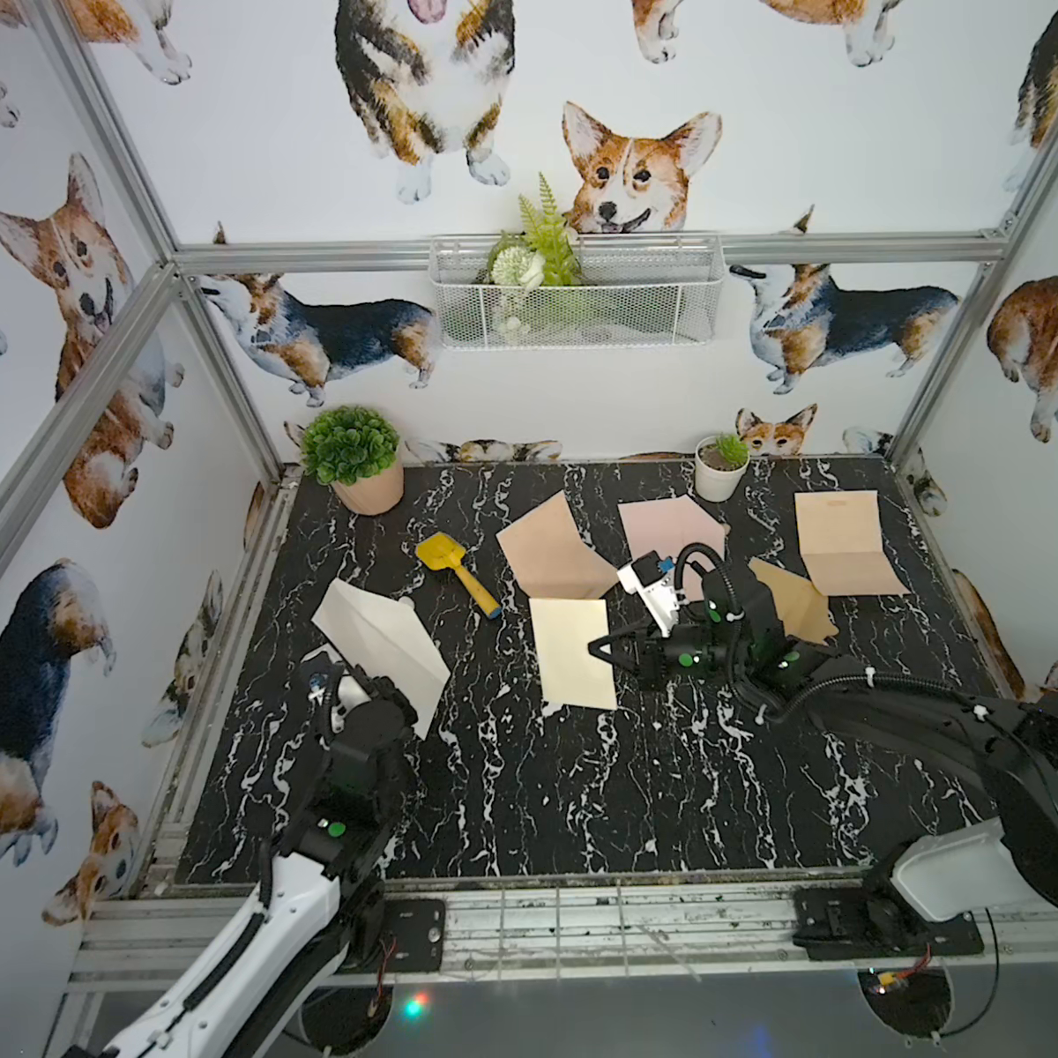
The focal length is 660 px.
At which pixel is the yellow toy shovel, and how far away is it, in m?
(441, 551), 1.089 m
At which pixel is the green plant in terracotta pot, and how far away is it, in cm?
(352, 450), 103.6 cm
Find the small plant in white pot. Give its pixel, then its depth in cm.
(721, 459), 113.1 cm
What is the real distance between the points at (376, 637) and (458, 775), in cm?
21.6
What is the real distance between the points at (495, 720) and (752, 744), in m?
0.36
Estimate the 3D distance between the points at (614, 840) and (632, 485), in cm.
61.4
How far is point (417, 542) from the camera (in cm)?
112.1
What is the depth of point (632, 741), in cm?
90.4
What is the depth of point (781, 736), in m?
0.90
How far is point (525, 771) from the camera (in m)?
0.88
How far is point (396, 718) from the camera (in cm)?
64.5
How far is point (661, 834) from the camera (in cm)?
82.6
